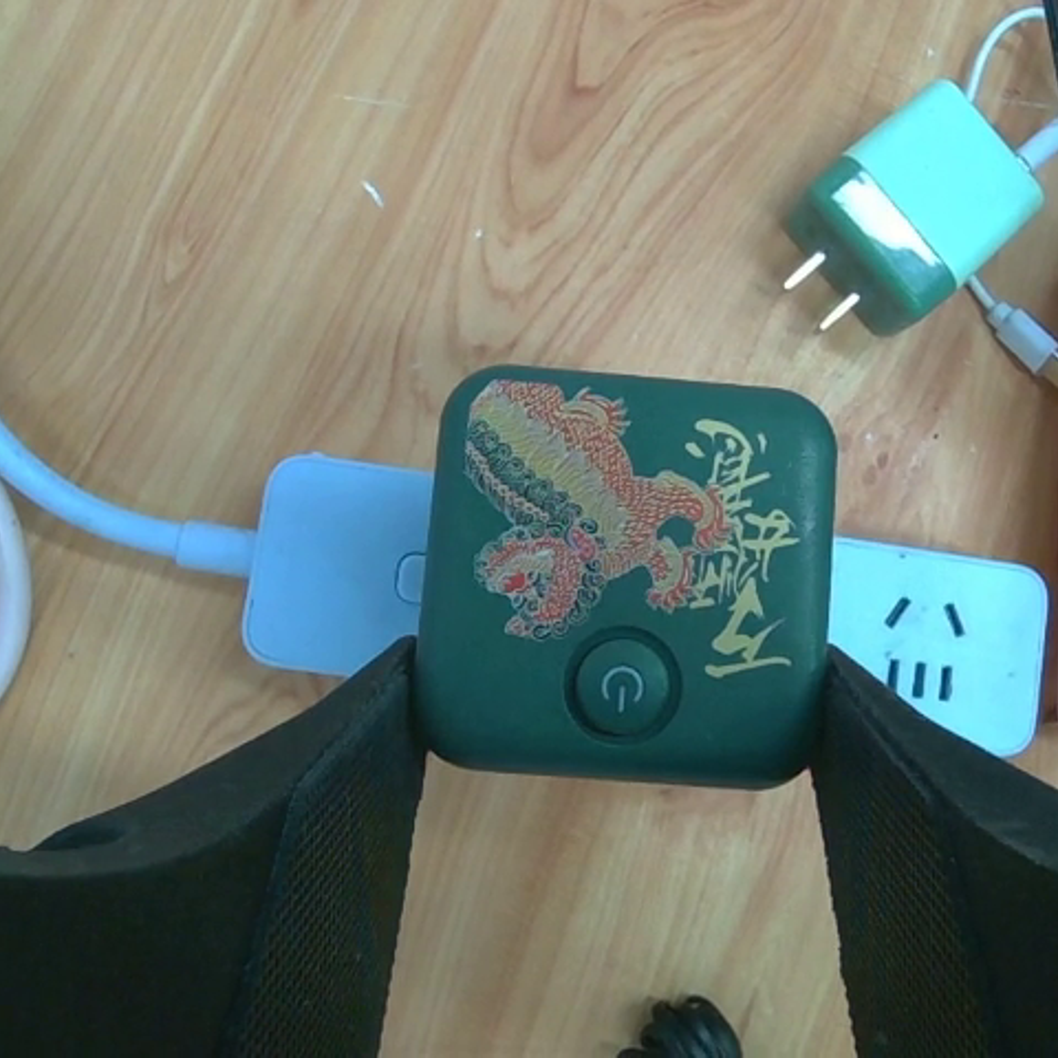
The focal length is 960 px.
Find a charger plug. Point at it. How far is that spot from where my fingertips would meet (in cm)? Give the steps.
Where the fingertips would meet: at (625, 657), depth: about 14.9 cm
Charger plug: at (913, 208), depth: about 21.6 cm
Ahead = object depth - fingertip depth = 21.6 - 14.9 = 6.7 cm
Right of the fingertips: about 6.6 cm
Down from the fingertips: about -9.4 cm
Total distance = sqrt(ahead^2 + right^2 + down^2) = sqrt(6.7^2 + 6.6^2 + (-9.4)^2) = 13.3 cm
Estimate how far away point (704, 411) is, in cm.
13.1
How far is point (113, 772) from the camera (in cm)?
20.9
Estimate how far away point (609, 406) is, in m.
0.130
